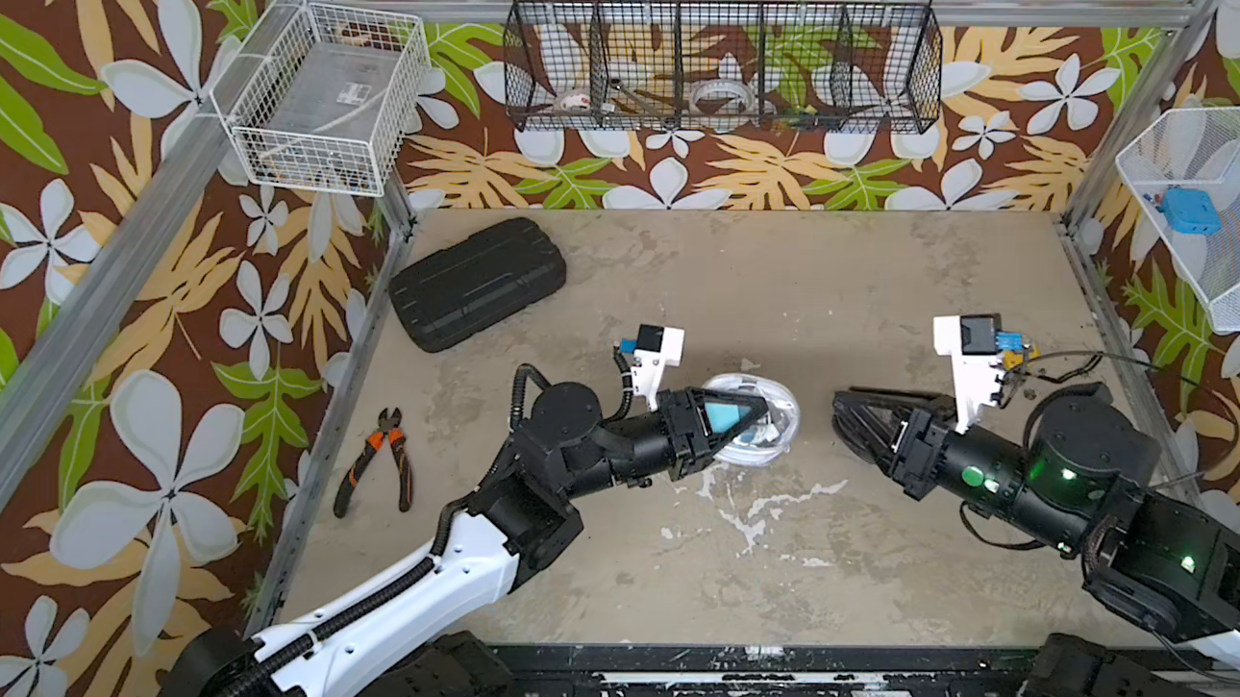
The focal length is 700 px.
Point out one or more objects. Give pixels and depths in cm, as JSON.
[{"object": "blue object in basket", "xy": [1194, 211], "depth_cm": 87.0}, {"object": "black wire basket", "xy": [828, 55], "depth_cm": 99.2}, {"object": "white wire basket", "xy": [317, 97], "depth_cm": 86.9}, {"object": "black hard plastic case", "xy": [436, 299], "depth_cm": 104.3}, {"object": "orange black pliers", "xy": [388, 420], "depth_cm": 97.4}]
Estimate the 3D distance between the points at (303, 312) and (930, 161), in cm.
99.6
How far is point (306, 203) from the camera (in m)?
0.982
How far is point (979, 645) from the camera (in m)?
0.814
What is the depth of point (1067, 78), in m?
1.062
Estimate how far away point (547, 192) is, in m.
1.241
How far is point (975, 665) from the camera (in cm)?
81.2
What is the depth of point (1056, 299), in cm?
114.5
